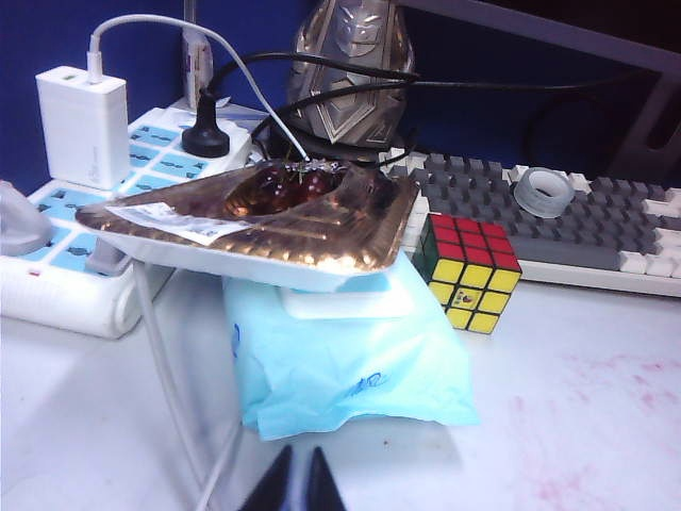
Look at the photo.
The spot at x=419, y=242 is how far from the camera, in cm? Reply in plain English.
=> It's about 35.9cm away.
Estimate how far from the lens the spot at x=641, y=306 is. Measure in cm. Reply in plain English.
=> It's roughly 40.8cm from the lens.
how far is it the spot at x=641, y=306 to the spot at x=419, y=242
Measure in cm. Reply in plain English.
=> approx 20.6cm
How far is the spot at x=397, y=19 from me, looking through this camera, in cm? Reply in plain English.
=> It's 44.3cm away.
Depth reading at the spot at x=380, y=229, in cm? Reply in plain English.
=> Close to 23.4cm.
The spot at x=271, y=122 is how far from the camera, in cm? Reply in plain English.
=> Roughly 48.9cm from the viewpoint.
